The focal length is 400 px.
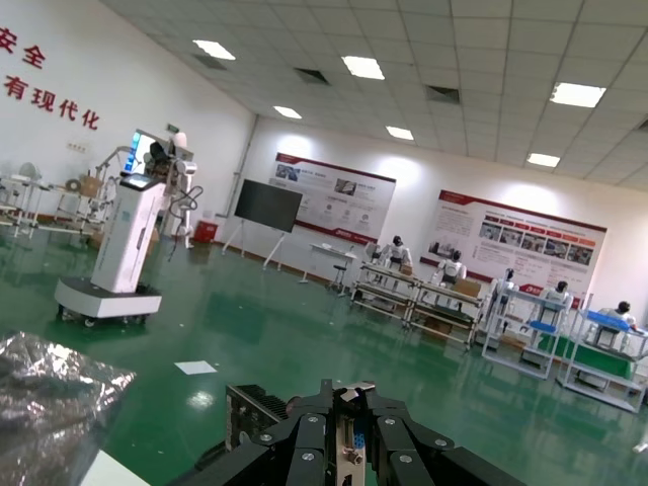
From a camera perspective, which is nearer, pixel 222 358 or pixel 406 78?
pixel 222 358

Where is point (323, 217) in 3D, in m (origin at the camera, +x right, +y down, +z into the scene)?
(-0.055, -0.596, 8.347)

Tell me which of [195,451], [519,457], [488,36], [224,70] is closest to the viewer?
[195,451]

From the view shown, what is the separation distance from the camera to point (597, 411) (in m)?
4.93

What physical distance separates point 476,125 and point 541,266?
9.355 ft

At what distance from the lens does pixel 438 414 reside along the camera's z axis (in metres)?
3.37

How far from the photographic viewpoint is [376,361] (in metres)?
4.26

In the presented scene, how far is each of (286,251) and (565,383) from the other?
212.18 inches

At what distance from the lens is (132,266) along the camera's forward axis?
3106 mm

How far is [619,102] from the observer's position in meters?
4.63

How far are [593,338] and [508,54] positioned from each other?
4263mm

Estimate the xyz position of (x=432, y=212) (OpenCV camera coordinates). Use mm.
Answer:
(2104, -661, 7832)

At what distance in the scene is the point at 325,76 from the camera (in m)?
6.25

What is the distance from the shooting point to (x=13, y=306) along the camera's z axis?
2877 millimetres

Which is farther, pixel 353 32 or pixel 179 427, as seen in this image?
pixel 353 32

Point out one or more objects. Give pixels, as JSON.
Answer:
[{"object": "silver bracket", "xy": [357, 448]}]

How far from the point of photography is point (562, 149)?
20.646ft

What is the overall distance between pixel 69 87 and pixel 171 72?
6.306 feet
